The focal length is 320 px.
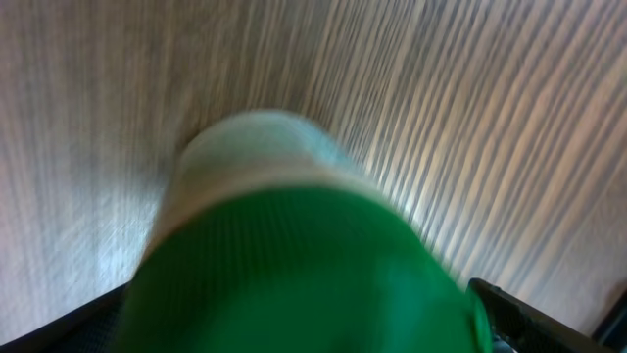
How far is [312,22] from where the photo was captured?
4.15 inches

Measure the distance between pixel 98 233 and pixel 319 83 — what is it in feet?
0.327

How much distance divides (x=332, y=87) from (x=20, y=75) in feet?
0.318

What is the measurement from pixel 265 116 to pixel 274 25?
30mm

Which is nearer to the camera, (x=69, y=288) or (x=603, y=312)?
(x=69, y=288)

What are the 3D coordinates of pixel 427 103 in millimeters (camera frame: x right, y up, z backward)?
(47, 29, -128)

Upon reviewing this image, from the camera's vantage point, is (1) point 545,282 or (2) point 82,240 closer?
(2) point 82,240

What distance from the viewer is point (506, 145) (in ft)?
0.480

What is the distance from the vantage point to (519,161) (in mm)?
152

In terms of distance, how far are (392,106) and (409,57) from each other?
19 millimetres

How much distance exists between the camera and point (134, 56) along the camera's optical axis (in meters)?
0.098

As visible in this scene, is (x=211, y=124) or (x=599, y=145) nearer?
(x=211, y=124)

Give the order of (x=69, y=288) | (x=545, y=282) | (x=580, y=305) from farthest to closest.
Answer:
(x=580, y=305) > (x=545, y=282) > (x=69, y=288)

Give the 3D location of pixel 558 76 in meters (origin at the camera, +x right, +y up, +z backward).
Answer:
(0.108, 0.043, -0.137)

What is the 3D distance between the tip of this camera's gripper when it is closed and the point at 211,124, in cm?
6.5

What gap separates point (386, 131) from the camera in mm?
129

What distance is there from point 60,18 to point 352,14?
8.8cm

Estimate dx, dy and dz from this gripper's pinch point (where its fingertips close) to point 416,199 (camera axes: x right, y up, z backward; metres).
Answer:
(0.049, 0.024, -0.052)

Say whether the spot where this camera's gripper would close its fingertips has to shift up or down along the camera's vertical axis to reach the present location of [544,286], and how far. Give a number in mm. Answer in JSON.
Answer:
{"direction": "down", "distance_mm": 36}

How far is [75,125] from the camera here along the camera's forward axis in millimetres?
102

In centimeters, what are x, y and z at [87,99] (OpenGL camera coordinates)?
(-7.1, 2.4, -10.0)

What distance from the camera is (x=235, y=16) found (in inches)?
3.93

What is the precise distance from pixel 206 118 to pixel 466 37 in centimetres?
10.2

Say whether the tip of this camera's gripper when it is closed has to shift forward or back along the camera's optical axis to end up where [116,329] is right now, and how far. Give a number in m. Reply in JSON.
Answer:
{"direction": "back", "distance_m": 0.022}

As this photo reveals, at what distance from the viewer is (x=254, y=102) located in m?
0.112

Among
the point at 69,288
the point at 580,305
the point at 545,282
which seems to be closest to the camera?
the point at 69,288

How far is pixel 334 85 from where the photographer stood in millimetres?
116
